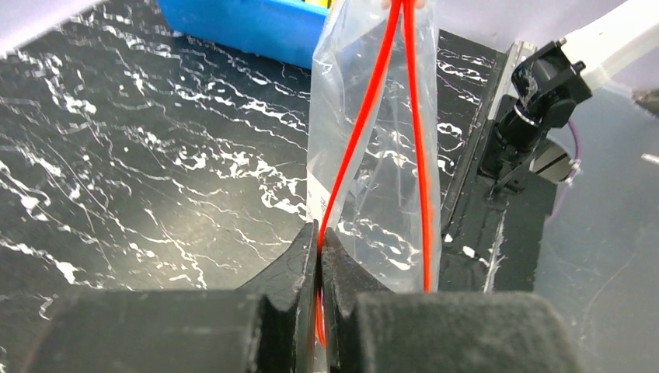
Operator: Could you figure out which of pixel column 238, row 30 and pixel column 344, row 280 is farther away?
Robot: pixel column 238, row 30
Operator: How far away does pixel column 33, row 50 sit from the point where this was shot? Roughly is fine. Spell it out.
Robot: fifty-three centimetres
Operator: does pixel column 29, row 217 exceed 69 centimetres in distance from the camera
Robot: no
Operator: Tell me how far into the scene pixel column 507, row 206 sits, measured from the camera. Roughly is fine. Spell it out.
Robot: forty-seven centimetres
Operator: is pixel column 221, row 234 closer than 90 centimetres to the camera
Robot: yes
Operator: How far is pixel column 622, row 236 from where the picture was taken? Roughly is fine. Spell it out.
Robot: forty-six centimetres
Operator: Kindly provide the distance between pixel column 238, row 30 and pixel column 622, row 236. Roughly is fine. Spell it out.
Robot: sixty-five centimetres
